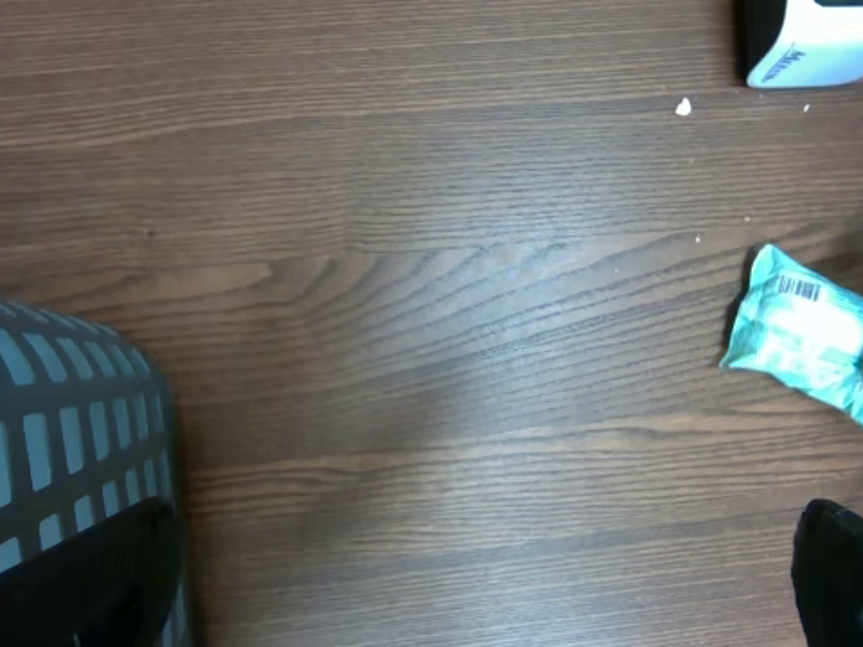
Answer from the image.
Should you shift left or right to be lined up with the teal packet at (809, 326)? right
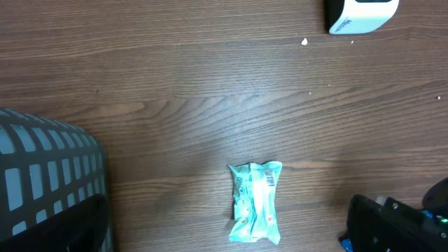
Should you shift left or right to be lined up with the teal packet at (255, 177)? right
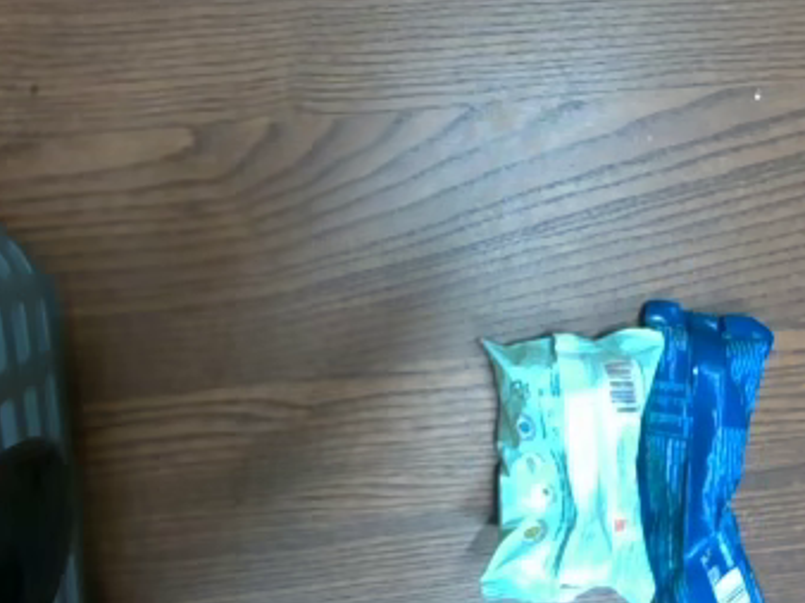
Should you shift left or right to be lined up with the blue packet at (694, 432)? right
